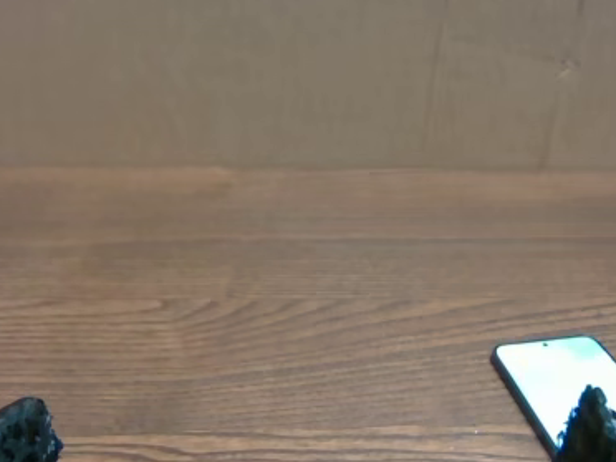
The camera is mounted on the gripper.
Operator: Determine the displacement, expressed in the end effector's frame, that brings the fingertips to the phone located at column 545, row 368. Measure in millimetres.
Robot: right: 144, down: 151, forward: 197
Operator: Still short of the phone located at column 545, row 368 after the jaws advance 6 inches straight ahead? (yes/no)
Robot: yes
